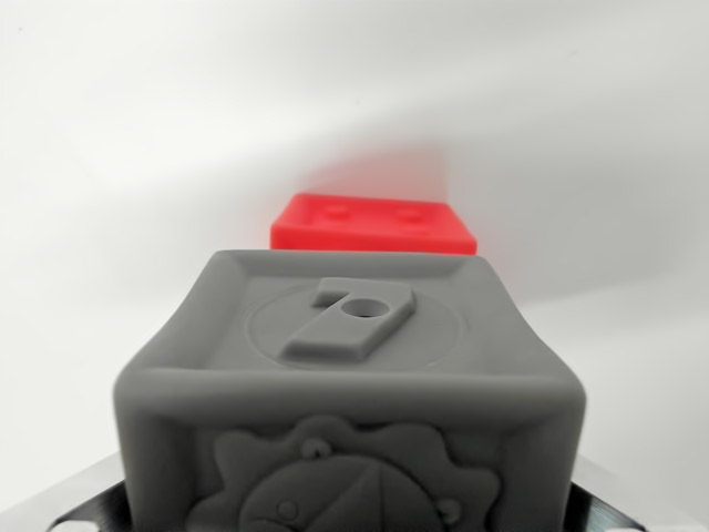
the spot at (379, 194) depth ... 0.19 m.
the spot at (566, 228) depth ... 0.19 m.
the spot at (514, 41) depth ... 0.18 m.
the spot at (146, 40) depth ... 0.18 m.
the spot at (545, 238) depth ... 0.19 m.
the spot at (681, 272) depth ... 0.20 m.
